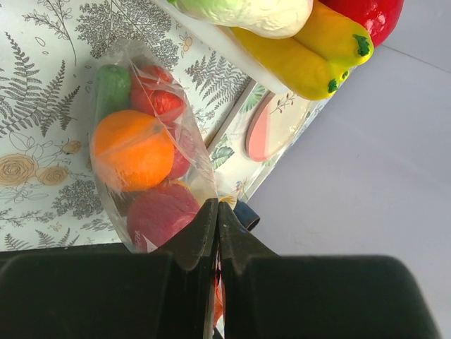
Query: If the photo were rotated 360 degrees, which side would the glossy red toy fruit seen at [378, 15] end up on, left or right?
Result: right
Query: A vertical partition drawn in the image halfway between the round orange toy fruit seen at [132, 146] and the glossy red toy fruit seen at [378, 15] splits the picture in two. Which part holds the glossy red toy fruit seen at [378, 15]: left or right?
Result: right
